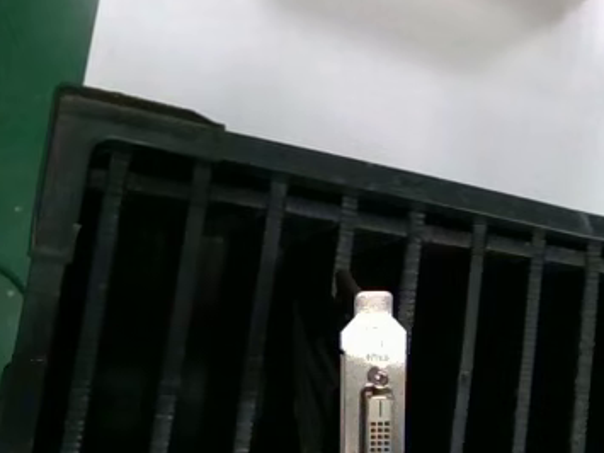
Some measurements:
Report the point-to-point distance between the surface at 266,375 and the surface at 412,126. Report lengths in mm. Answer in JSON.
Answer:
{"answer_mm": 242}
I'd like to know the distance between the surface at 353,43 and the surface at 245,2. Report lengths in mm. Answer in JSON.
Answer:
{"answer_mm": 84}
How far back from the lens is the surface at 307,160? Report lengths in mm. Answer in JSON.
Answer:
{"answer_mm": 342}
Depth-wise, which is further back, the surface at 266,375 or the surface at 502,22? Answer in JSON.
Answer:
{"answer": "surface at 502,22"}
